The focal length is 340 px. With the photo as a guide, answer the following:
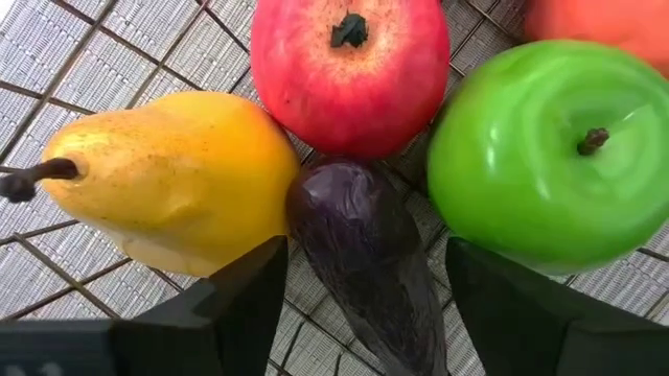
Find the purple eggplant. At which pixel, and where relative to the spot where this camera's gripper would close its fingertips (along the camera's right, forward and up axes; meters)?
[365, 251], offset (-0.002, -0.007, 0.001)

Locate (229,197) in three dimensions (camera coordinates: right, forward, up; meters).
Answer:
(-0.031, 0.097, -0.002)

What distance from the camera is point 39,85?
173 millimetres

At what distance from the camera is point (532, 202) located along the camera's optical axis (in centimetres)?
9.1

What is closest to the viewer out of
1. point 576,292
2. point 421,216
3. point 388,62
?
point 576,292

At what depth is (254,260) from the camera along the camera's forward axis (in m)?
0.08

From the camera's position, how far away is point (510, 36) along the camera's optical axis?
154 millimetres

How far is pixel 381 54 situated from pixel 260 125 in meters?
0.04

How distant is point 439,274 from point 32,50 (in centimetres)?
23.4

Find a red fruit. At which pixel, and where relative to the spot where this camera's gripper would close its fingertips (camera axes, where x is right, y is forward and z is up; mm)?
[350,68], offset (-6, -12, 55)

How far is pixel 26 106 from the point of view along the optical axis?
0.17m

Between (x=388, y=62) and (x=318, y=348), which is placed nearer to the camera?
(x=388, y=62)

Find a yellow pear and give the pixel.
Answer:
(171, 179)

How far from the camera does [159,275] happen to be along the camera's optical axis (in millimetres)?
174

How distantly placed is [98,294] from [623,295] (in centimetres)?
26.4

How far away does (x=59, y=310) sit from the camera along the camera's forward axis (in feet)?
0.59

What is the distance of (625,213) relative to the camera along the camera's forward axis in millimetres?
89

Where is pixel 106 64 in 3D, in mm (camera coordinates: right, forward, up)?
(-118, 171, 65)

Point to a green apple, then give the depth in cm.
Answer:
(544,146), 8.9 cm

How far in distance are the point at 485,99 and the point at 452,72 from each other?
2.58 inches

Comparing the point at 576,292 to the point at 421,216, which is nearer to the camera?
the point at 576,292
